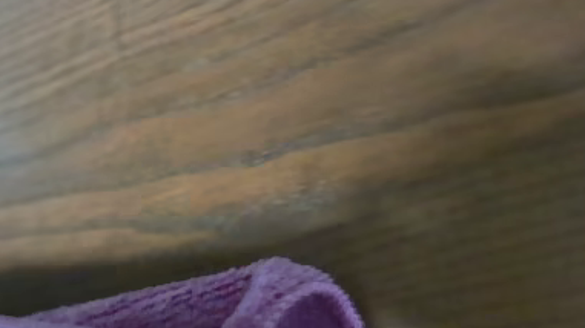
Quick one: depth of point (56, 255)? I need it in cm. Round it. Format: JSON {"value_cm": 19}
the depth at point (23, 29)? I need it in cm. Round it. Format: JSON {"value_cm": 22}
Which is farther out, point (151, 114) or point (464, 57)? Format: JSON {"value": "point (151, 114)"}
